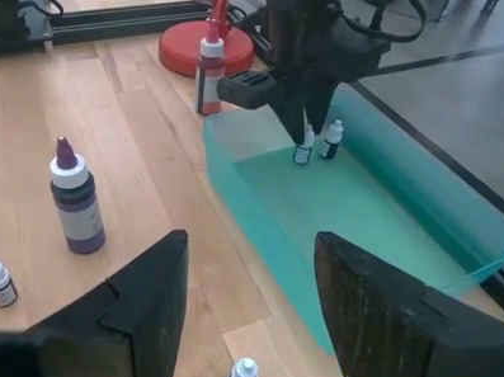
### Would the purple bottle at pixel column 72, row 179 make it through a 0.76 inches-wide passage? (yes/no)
no

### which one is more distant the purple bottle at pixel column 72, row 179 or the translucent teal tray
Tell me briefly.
The translucent teal tray sits farther back.

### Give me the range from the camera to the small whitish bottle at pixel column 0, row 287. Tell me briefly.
About 12.5 inches.

